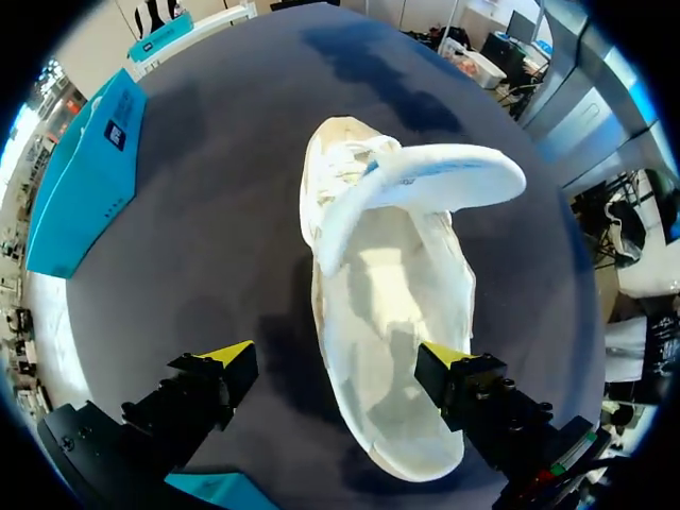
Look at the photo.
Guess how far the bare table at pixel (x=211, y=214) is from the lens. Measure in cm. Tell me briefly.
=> The bare table at pixel (x=211, y=214) is at a depth of 22.0 cm.
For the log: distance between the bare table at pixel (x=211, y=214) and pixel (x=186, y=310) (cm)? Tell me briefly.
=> The distance of the bare table at pixel (x=211, y=214) from pixel (x=186, y=310) is about 11.1 cm.
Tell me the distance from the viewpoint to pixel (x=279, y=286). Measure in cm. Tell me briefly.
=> The camera sees pixel (x=279, y=286) at a depth of 20.5 cm.
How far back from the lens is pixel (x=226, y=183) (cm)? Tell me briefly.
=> The z-distance from the camera to pixel (x=226, y=183) is 22.8 cm.
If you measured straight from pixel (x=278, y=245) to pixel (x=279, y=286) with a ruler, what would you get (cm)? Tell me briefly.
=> Taking depth into account, pixel (x=278, y=245) and pixel (x=279, y=286) are 3.9 cm apart.
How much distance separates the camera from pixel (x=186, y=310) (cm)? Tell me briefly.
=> From where the picture was taken, pixel (x=186, y=310) is about 19.9 cm away.
